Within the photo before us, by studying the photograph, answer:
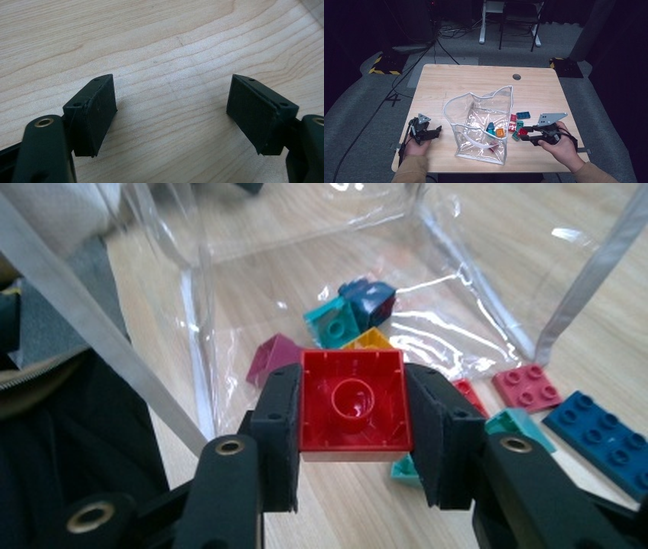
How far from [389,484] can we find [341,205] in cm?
29.0

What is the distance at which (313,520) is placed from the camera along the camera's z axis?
0.651 feet

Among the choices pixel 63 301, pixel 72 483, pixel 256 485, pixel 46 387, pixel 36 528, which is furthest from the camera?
pixel 46 387

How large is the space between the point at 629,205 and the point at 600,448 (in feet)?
0.443

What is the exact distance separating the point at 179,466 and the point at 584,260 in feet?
1.207

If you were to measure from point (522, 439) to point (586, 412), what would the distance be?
188 mm

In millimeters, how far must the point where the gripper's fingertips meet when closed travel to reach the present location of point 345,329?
140

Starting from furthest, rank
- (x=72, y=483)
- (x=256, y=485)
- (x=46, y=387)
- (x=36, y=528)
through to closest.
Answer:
(x=46, y=387) > (x=72, y=483) > (x=36, y=528) > (x=256, y=485)

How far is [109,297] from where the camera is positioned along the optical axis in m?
0.311

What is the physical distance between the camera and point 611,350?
0.791ft

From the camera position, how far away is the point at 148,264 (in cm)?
33.0

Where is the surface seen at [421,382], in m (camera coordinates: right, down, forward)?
(0.027, 0.004, 0.090)

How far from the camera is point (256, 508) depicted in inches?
2.09

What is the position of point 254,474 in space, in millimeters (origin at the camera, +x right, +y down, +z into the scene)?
(-13, 20, 62)

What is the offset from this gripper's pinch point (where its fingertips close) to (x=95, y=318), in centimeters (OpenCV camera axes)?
(-8.8, -2.3, 0.2)

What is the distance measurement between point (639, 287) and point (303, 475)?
1.004 feet

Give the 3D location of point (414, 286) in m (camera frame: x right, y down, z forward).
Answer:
(0.079, -0.069, 0.287)

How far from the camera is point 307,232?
0.337m

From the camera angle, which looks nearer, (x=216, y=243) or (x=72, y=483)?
(x=72, y=483)

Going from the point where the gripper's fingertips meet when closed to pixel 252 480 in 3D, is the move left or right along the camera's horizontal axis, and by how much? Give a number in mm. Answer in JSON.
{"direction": "left", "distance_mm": 21}

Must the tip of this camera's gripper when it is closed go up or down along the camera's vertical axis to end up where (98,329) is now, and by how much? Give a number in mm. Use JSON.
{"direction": "up", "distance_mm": 19}

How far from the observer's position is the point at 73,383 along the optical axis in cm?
32.7

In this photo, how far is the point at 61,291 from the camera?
104 mm

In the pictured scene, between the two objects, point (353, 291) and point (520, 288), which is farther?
point (520, 288)

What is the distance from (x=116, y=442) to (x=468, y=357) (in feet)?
1.002

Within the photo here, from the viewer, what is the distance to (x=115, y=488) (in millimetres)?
268

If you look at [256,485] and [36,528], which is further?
[36,528]
